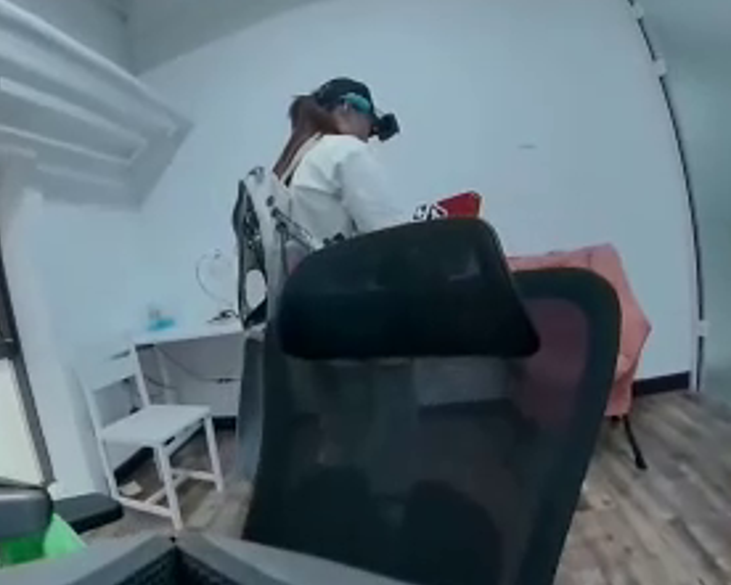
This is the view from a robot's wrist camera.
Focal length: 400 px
| depth reading for the surface at <229, 194> | 2.37m |
| depth to the surface at <234, 361> | 2.04m |
| straight-line distance the surface at <218, 70> to the surface at <229, 194> | 0.84m |
| distance the surface at <231, 318> to the surface at <78, 91> | 1.41m |
| the surface at <78, 91> z distance from camera | 1.47m |
| the surface at <234, 361>–the surface at <131, 279> distance | 0.89m |
| sensor-to-surface at <131, 279> distance | 2.18m |
